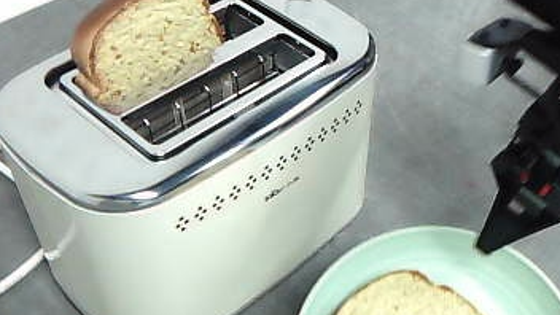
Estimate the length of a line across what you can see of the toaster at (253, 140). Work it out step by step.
True span ≈ 25.6 cm
Endpoints: (38, 238), (373, 87)
Span in the image = √((373 − 38)² + (238 − 87)²) = 367 px
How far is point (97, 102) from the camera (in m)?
0.458
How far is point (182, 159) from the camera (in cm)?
42.5
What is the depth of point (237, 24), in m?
0.546
